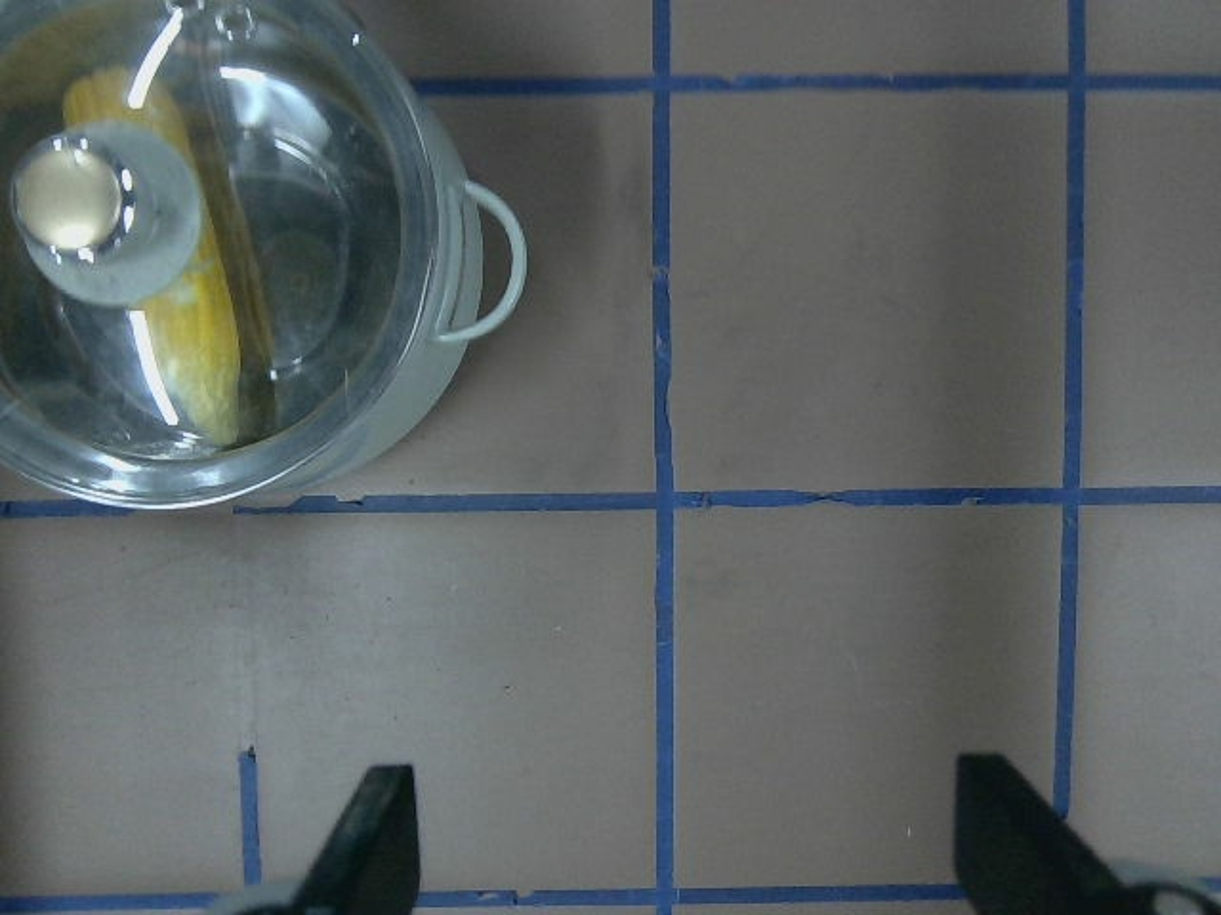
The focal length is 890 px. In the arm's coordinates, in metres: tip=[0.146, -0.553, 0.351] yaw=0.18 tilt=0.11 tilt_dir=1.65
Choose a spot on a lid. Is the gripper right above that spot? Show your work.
Lid: at (166, 199)
Going straight down, the gripper lands at: (631, 553)
Offset right in the picture ≈ -0.175 m
Offset up in the picture ≈ 0.159 m
Picture right, in the arm's axes = (cos(yaw), sin(yaw)) = (cos(0.18), sin(0.18)) = (0.984, 0.179)
Picture up, in the arm's axes = (-sin(yaw), cos(yaw)) = (-0.179, 0.984)
Move = offset right * picture right + offset up * picture up = -0.175 * (0.984, 0.179) + 0.159 * (-0.179, 0.984) = (-0.201, 0.125) m
Goal = tip + move = (0.146, -0.553) + (-0.201, 0.125) = (-0.055, -0.428) m
Distance to move = sqrt((-0.201)^2 + 0.125^2) = 0.237 m
Lined up (within 0.02 m)? 0.237 >= 0.02, so no
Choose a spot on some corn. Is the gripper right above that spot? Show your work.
Corn: at (193, 323)
Going straight down, the gripper lands at: (631, 553)
Offset right in the picture ≈ -0.195 m
Offset up in the picture ≈ 0.122 m
Picture right, in the arm's axes = (cos(yaw), sin(yaw)) = (cos(0.18), sin(0.18)) = (0.984, 0.179)
Picture up, in the arm's axes = (-sin(yaw), cos(yaw)) = (-0.179, 0.984)
Move = offset right * picture right + offset up * picture up = -0.195 * (0.984, 0.179) + 0.122 * (-0.179, 0.984) = (-0.214, 0.085) m
Goal = tip + move = (0.146, -0.553) + (-0.214, 0.085) = (-0.068, -0.468) m
Distance to move = sqrt((-0.214)^2 + 0.085^2) = 0.230 m
Lined up (within 0.02 m)? 0.230 >= 0.02, so no
